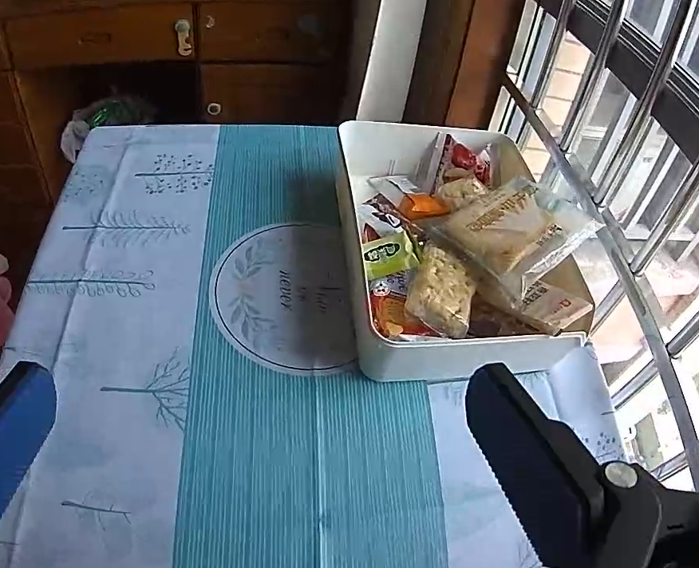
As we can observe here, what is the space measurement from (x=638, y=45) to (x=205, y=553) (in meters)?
0.727

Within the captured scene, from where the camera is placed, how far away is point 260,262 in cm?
54.1

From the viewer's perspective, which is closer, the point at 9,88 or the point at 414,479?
the point at 414,479

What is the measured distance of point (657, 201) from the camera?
51.5 cm

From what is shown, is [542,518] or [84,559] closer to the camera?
[542,518]

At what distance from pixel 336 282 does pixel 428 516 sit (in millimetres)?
267

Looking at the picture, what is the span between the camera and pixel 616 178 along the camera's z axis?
1.854 feet

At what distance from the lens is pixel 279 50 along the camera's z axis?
101.8 centimetres

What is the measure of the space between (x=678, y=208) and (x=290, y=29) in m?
0.871

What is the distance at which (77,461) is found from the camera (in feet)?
1.205

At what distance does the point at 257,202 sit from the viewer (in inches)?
23.47

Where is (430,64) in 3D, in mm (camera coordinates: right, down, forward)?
(169, -414, 875)

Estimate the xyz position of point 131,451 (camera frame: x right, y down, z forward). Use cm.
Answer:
(-18.5, 15.3, 38.6)

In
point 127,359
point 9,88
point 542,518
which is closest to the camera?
point 542,518

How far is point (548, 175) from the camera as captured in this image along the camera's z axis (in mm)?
719

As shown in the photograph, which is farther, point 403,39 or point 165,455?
point 403,39

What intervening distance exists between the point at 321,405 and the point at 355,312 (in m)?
0.103

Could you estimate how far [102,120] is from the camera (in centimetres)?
131.5

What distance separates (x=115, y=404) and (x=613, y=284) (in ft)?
1.959

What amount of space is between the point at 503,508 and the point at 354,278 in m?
0.271

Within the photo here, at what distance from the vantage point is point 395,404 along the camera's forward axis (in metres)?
0.462

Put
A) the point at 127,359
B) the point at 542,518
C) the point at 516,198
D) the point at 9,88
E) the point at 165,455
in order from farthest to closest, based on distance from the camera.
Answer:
the point at 9,88, the point at 516,198, the point at 127,359, the point at 165,455, the point at 542,518

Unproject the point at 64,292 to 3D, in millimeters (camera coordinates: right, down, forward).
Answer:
(-305, 15, 468)
